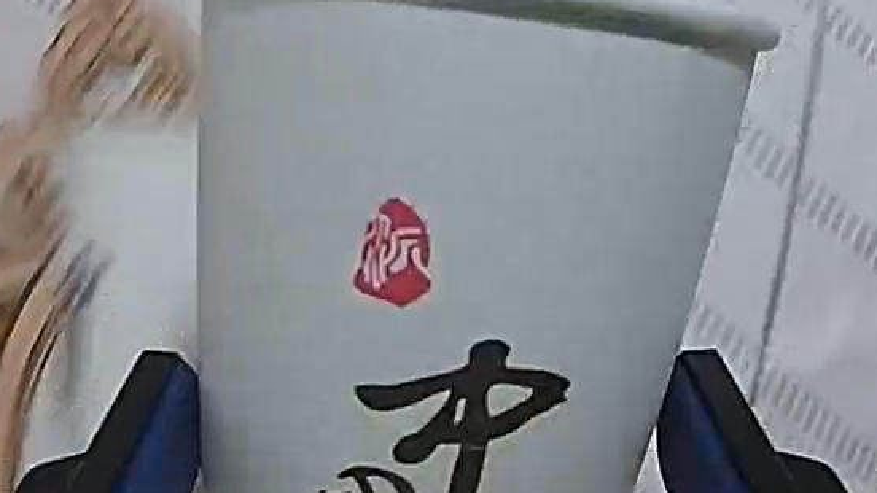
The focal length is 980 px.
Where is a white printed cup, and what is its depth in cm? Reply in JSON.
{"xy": [457, 170], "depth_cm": 9.2}
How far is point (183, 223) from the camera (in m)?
0.236
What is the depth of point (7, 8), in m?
0.319
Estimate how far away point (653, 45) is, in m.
0.093
